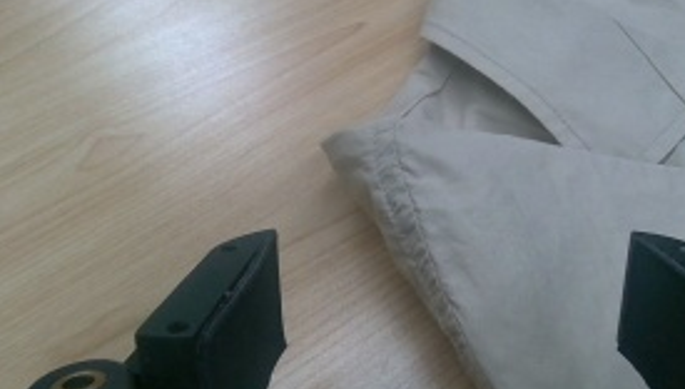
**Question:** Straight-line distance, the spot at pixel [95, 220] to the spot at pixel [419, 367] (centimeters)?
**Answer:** 10.2

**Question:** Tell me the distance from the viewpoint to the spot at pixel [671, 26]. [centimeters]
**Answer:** 19.4

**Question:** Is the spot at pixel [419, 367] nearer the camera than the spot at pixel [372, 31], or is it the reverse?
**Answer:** spot at pixel [419, 367]

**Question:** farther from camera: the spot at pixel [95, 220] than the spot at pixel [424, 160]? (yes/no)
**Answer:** yes

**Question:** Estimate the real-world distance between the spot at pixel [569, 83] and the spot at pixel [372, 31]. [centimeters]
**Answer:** 8.1

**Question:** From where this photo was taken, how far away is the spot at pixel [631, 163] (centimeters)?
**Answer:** 15.2

